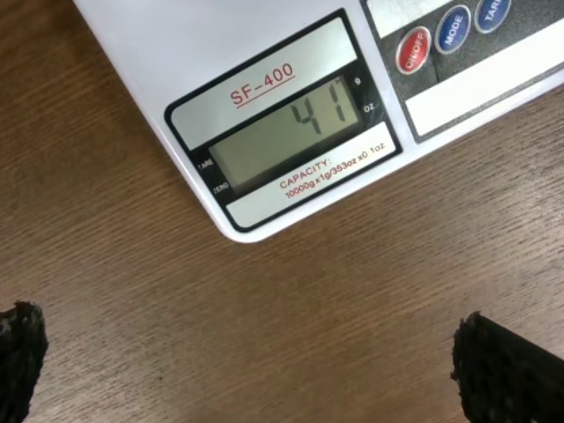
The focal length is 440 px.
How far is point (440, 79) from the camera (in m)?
0.152
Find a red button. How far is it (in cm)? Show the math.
Position in the image: (414, 46)
Opposite edges: (413, 29), (413, 72)
Size in the image = 72 − 29 = 43 px
True size ≈ 1.4 cm
Depth = focal length × true size ÷ size in the image = 440 × 1.4 ÷ 43 = 14.3 cm
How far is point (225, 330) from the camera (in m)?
0.197
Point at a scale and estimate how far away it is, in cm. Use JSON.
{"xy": [315, 53], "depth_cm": 14.4}
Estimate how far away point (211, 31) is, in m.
0.139
